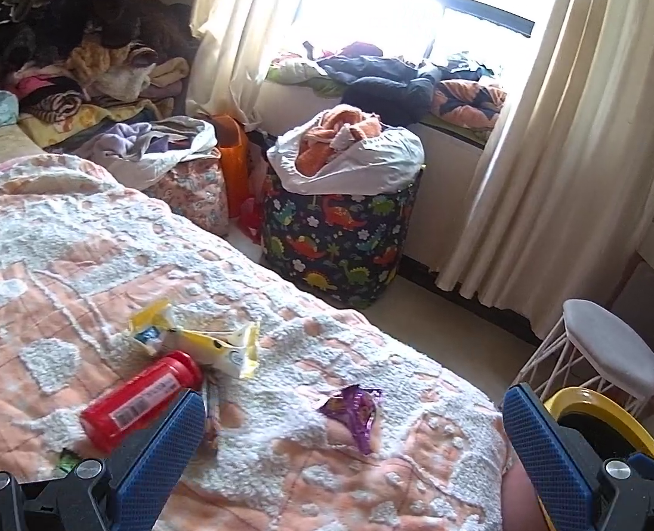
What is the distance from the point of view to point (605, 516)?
43mm

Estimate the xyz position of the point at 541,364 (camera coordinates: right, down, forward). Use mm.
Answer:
(616, 276, 901)

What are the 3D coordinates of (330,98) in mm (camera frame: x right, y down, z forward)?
(9, -721, 1474)

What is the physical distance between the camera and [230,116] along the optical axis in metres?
1.465

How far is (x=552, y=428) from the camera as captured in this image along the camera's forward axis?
76 millimetres

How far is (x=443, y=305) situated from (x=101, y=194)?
1292 mm

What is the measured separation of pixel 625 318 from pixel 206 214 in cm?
168.6

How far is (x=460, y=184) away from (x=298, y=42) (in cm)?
124.9

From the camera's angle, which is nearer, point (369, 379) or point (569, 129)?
point (369, 379)

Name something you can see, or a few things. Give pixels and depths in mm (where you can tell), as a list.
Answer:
- bedspread (52,296): 266 mm
- bed (22,284)
- red bottle (141,400): 196 mm

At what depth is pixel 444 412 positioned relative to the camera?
0.954 ft

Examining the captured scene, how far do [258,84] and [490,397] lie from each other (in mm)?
1578

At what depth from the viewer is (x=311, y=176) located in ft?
3.532

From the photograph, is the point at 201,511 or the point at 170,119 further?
the point at 170,119

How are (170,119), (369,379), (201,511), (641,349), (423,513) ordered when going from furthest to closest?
(170,119)
(641,349)
(369,379)
(423,513)
(201,511)

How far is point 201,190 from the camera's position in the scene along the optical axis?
1.282 meters

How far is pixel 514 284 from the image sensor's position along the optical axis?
1249 mm

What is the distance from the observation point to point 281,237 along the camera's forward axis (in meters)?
1.248
